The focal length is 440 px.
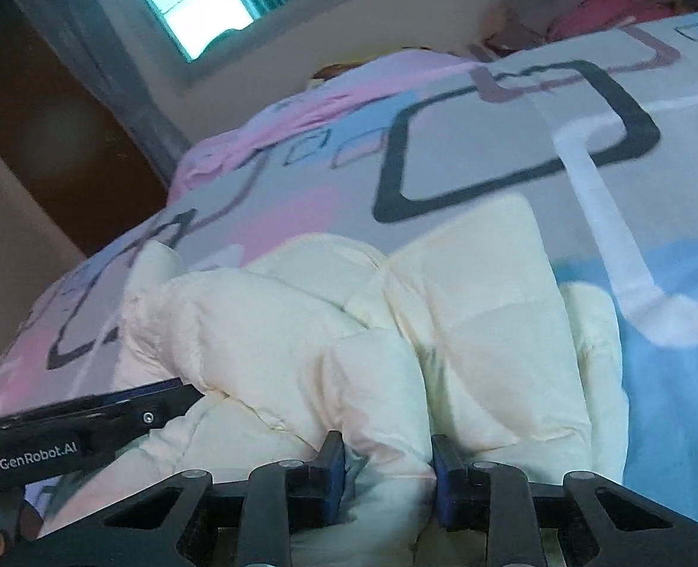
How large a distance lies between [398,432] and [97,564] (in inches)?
3.54

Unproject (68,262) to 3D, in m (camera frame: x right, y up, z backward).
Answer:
(-1.785, 0.188, -2.402)

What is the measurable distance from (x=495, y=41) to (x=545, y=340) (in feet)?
5.39

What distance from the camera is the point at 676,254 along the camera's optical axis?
19.9 centimetres

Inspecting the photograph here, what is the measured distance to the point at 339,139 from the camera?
0.56m

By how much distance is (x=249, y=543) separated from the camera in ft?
0.20

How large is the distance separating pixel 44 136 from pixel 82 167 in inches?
12.49

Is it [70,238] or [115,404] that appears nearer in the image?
[115,404]

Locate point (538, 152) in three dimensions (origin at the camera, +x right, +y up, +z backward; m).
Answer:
(0.152, 0.112, -0.330)

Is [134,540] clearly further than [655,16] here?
No

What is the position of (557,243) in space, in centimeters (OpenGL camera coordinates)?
(12.8, 2.7, -25.1)

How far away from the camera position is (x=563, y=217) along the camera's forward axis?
0.868ft

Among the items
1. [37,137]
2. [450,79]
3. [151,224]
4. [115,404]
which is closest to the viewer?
[115,404]

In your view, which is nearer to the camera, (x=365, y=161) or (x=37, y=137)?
(x=365, y=161)

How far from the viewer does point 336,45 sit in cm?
168.8

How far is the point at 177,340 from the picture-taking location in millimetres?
176

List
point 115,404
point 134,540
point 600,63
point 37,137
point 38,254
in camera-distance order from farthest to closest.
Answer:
point 38,254
point 37,137
point 600,63
point 115,404
point 134,540

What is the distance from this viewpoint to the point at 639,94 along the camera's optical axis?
325 mm

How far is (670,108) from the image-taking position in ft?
0.95

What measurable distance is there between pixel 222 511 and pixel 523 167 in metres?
0.33

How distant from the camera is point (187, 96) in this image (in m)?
1.85

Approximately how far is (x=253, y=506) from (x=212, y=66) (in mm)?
2078

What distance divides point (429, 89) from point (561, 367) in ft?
1.69
